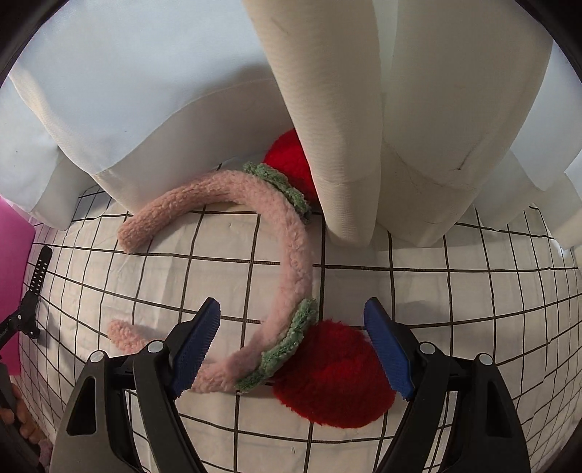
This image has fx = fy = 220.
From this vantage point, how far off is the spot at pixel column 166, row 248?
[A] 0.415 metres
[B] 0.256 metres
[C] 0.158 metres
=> [C] 0.158 metres
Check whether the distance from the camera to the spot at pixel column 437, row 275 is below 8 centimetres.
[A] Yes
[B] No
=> [B] No
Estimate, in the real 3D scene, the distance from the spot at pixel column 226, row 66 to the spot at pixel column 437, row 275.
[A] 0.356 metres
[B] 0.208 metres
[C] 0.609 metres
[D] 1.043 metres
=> [B] 0.208 metres
